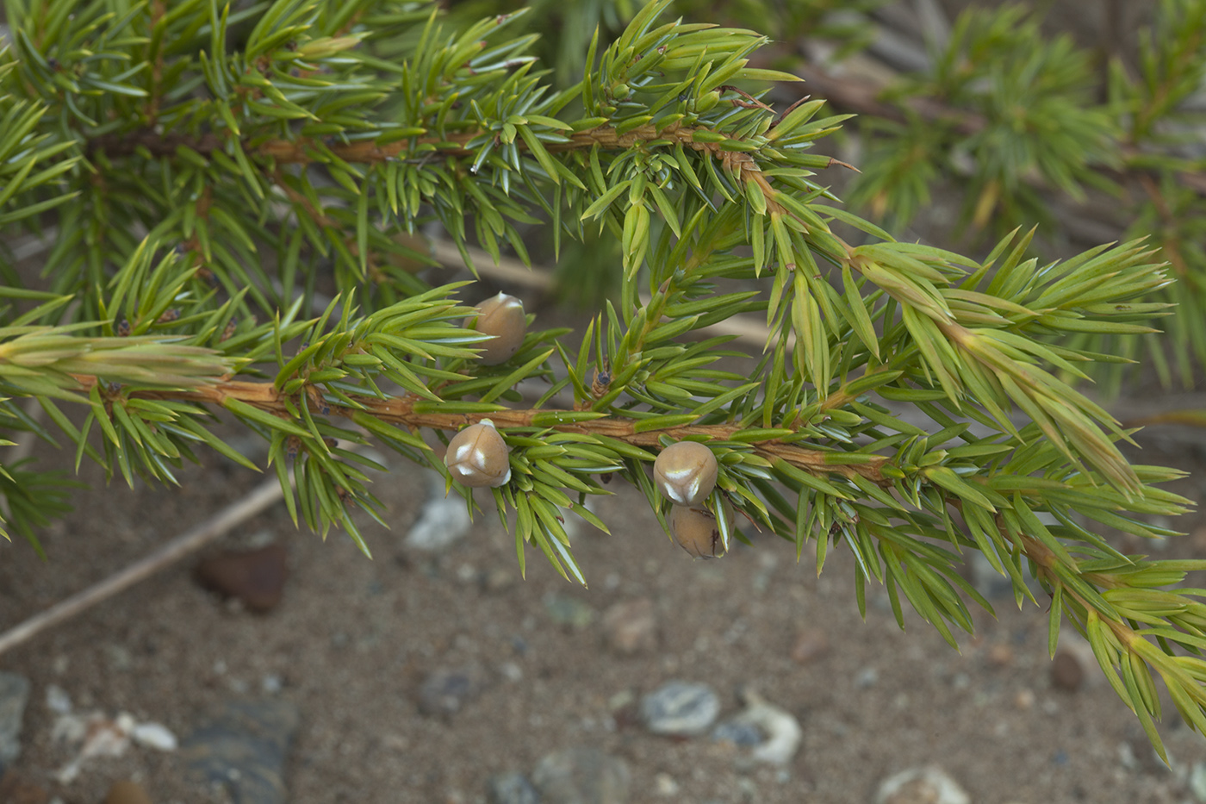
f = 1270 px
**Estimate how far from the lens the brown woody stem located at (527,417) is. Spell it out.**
one hundred sixty-five millimetres

